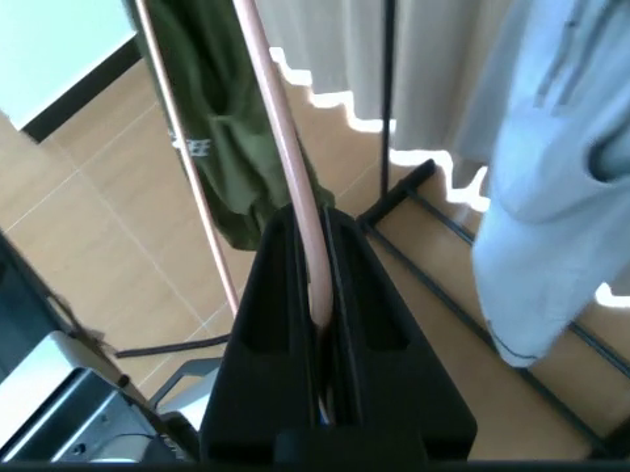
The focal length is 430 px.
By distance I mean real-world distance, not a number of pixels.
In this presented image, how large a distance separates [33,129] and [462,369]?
5.576 ft

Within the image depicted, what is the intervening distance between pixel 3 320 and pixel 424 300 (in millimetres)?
933

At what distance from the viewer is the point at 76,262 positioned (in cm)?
135.7

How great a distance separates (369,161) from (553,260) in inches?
34.61

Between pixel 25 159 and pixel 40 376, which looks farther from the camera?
pixel 25 159

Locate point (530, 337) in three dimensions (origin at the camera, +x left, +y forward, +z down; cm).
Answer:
(-30.6, 63.3, 14.5)

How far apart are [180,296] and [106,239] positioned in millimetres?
359

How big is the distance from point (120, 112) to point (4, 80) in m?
0.41

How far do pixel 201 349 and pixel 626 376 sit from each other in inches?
39.60

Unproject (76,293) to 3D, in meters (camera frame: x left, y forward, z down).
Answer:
(0.766, 1.314, 0.185)

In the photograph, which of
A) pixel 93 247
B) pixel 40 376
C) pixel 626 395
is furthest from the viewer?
pixel 93 247

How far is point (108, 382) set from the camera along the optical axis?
380 mm

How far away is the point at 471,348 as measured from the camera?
1055 millimetres

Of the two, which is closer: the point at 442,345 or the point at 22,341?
the point at 22,341

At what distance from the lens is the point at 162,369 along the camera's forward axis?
1.17 metres

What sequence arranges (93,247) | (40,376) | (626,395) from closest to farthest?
(40,376) → (626,395) → (93,247)

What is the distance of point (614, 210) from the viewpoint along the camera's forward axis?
352mm

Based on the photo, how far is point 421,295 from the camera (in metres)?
1.12

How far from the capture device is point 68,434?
367mm

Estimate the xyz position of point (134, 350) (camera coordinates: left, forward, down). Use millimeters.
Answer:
(524, 1200, 335)

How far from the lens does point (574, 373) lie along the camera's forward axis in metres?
1.00

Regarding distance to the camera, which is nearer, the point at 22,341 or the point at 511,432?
the point at 22,341

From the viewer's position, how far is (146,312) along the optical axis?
4.073 ft
